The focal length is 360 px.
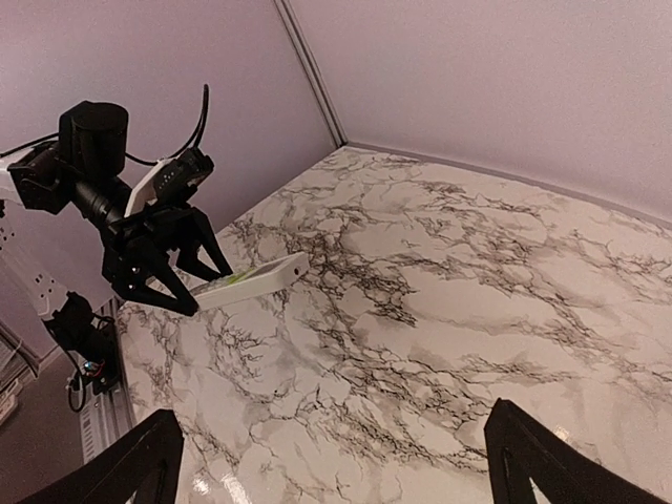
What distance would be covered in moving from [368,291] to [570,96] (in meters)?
0.412

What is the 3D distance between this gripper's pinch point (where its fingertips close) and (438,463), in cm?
25.7

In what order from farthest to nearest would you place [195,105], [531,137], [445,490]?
[195,105]
[531,137]
[445,490]

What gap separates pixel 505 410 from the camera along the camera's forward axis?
0.087 m

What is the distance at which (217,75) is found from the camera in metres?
0.759

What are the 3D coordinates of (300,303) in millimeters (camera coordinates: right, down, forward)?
(-39, 79, 523)

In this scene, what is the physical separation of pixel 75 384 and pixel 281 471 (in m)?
0.521

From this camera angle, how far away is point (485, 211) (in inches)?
20.58

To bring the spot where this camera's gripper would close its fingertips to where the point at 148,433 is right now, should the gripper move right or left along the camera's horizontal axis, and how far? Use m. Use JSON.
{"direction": "left", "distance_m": 0.048}

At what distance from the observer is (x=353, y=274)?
0.529 m

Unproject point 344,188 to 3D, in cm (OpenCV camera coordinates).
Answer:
(3.6, -12.7, 74.5)

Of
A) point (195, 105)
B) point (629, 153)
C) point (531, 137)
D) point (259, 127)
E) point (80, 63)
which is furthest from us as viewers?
point (259, 127)

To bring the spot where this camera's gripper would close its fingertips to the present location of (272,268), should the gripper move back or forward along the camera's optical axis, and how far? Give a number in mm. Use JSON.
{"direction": "forward", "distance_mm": 182}

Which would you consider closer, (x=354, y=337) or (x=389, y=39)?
(x=354, y=337)

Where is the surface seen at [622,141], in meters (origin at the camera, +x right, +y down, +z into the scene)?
(0.411, -0.151, 0.373)

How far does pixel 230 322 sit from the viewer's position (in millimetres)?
548

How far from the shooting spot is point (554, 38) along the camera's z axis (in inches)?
14.52

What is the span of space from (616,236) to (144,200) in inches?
21.95

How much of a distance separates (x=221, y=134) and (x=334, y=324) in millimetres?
571

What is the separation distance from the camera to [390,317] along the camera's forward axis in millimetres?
441

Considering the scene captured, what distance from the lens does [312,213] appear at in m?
0.712

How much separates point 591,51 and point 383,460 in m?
0.548

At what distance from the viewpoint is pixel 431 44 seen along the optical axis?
55.6cm

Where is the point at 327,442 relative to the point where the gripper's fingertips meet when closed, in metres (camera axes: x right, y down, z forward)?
(-0.003, 0.149, 0.247)

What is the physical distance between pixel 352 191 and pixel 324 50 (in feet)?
1.254

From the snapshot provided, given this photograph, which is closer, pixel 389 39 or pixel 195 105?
pixel 389 39

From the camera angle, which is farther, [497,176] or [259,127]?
[259,127]
